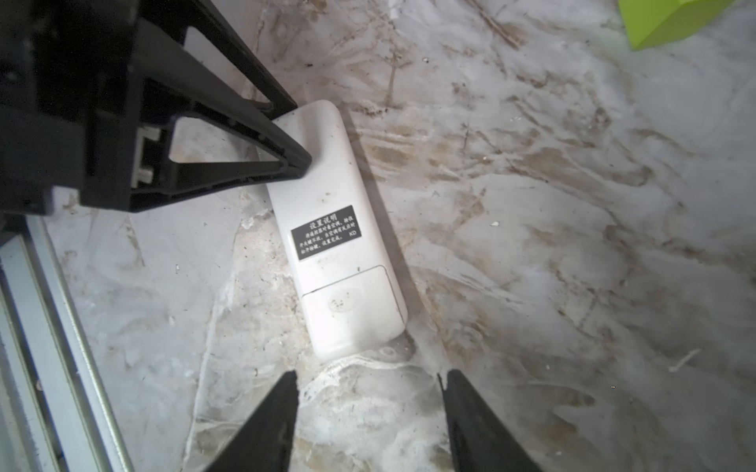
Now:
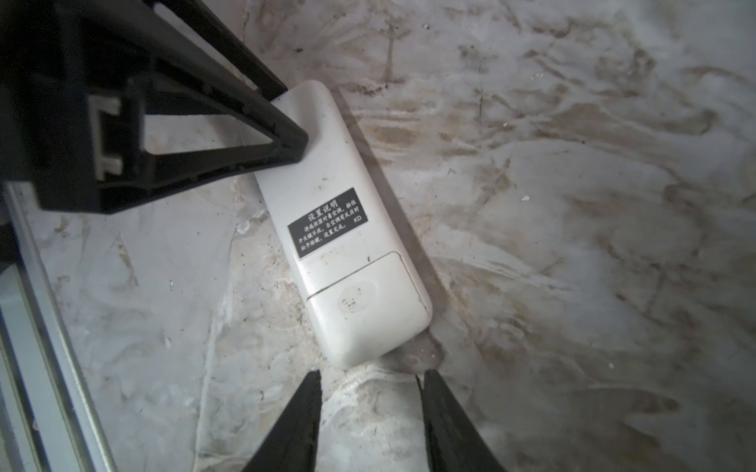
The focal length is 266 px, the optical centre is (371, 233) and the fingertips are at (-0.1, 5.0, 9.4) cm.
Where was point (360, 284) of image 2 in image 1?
[349, 289]
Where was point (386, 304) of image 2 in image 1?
[368, 309]
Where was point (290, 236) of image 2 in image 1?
[292, 239]
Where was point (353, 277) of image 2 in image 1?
[343, 283]
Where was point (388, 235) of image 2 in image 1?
[377, 250]
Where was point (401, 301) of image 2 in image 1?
[382, 308]
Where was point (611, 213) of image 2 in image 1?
[561, 244]
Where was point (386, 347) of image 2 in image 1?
[366, 343]
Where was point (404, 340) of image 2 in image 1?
[381, 340]
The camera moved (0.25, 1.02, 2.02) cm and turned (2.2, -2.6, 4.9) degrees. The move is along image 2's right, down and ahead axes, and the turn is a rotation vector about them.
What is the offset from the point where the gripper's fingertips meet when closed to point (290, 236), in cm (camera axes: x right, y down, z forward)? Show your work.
In image 1: (292, 239)
Lens distortion: small
Without the rotation = (292, 239) rotated by (-2.2, 2.6, -4.9) degrees = (306, 255)
Disparity in y = 255 - 236 = 19 px
Pixels from centre = 255 - 233 = 22 px
Depth = (focal length * move down - pixels from centre * move ahead) / disparity = (266 * 1.02 - 22 * 2.02) / 19 = (271.32 - 44.44) / 19 = 226.88 / 19 = 11.9 cm
Right of the camera = (x - centre x) * depth / focal length = (290 - 371) * 11.9 / 266 = -3.6 cm
Down from the camera = (y - centre y) * depth / focal length = (236 - 233) * 11.9 / 266 = 0.1 cm
From the fingertips = (right, down, depth) - fingertips = (-3.6, 0.1, 11.9) - (-0.1, 5.0, 9.4) = (-3.5, -4.9, 2.5) cm
Between the fingers? no
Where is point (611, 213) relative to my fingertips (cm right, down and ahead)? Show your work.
In image 1: (561, 244)
Lens distortion: small
Without the rotation = (561, 244) rotated by (-2.2, 2.6, -4.9) degrees = (581, 237)
Disparity in x = 581 - 611 = -30 px
Pixels from centre = 581 - 371 = 210 px
Depth = (focal length * move right - pixels from centre * move ahead) / disparity = (266 * 0.25 - 210 * 2.02) / (-30) = (66.5 - 424.2) / (-30) = -357.7 / (-30) = 11.9 cm
Right of the camera = (x - centre x) * depth / focal length = (611 - 371) * 11.9 / 266 = 10.7 cm
Down from the camera = (y - centre y) * depth / focal length = (213 - 233) * 11.9 / 266 = -0.9 cm
From the fingertips = (right, down, depth) - fingertips = (10.7, -0.9, 11.9) - (-0.1, 5.0, 9.4) = (10.8, -5.9, 2.5) cm
Between the fingers? no
